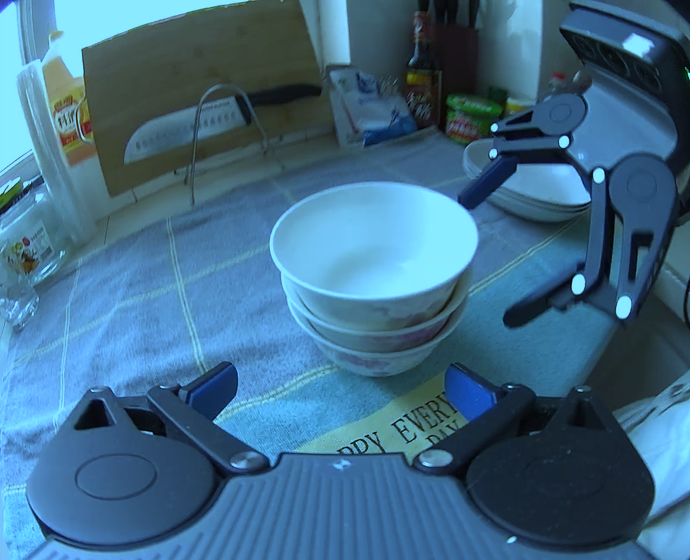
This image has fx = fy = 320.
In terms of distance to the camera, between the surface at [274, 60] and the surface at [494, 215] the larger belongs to the surface at [274, 60].
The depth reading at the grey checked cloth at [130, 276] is 29.3 cm.
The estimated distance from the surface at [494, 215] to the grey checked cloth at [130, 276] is 40.3 cm.
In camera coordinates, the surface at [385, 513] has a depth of 4.4 cm.
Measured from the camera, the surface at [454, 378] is 11.7 cm away.
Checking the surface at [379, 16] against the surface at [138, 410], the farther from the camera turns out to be the surface at [379, 16].
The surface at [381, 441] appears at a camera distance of 16.9 cm.
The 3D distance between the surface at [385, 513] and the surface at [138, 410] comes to 8.0 cm.
